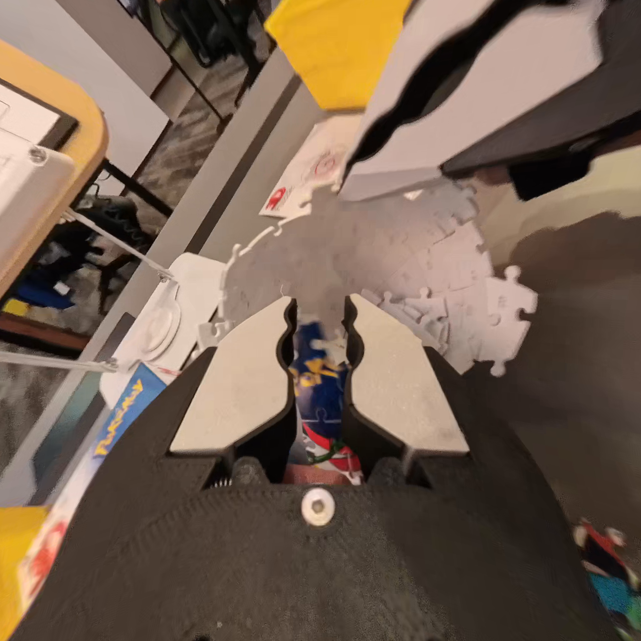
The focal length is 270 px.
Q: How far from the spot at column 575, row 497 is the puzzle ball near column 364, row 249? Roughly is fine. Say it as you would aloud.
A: One hundred fifty-six millimetres
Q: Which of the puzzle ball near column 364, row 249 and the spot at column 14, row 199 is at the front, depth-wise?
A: The puzzle ball near column 364, row 249
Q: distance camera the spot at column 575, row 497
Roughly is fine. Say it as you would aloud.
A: One hundred nineteen millimetres
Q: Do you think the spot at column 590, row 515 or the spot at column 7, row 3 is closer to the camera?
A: The spot at column 590, row 515
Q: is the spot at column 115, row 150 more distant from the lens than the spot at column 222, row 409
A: Yep
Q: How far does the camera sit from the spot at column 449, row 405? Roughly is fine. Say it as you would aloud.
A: Seventy-two millimetres
